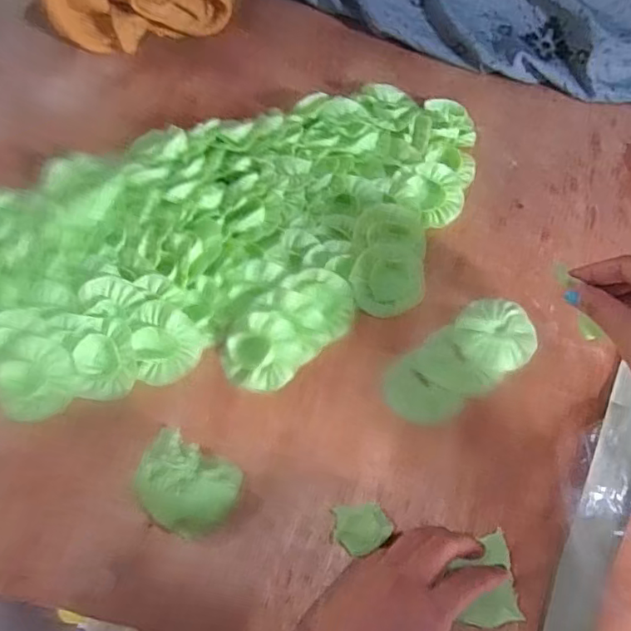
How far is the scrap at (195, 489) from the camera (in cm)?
42.9
